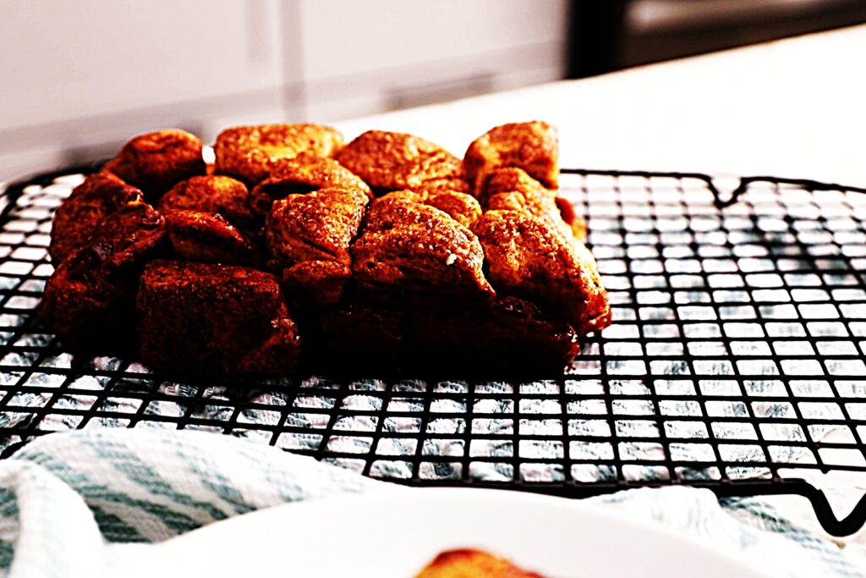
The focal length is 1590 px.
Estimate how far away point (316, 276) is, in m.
0.589
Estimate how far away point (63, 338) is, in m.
0.612
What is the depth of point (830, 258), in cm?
70.4
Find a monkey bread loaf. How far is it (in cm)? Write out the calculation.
Pixel: (324, 255)
Edge pixels: (51, 255), (592, 260)
Apparent size = √((592 − 51)² + (260 − 255)²) = 541 px
Actual size ≈ 20.5 cm
Distance from the camera = focal length × actual size / apparent size = 1590 × 20.5 / 541 = 60.2 cm
